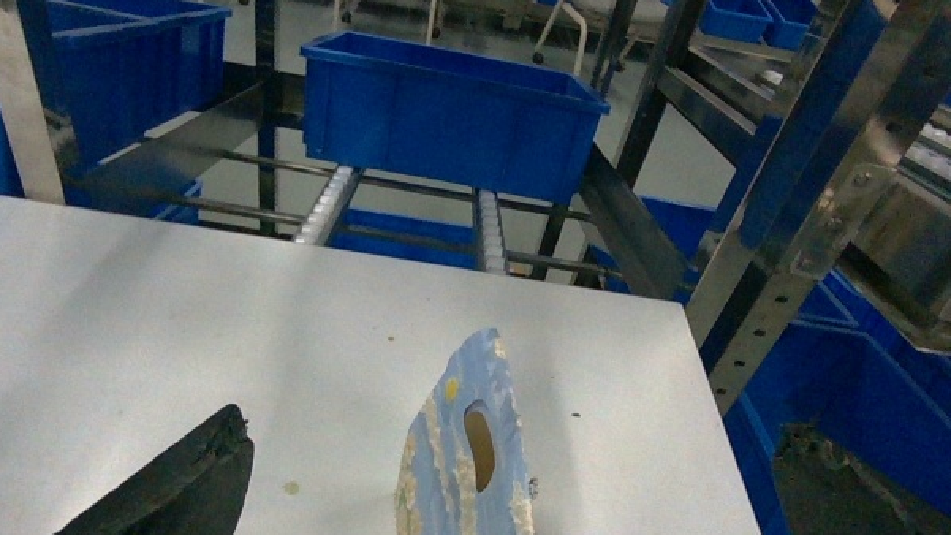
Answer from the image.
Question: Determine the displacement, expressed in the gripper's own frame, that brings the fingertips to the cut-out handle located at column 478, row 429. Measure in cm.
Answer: Left 0.1 centimetres, down 13.4 centimetres, forward 13.9 centimetres

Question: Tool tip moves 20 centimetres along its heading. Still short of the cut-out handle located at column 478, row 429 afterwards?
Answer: No

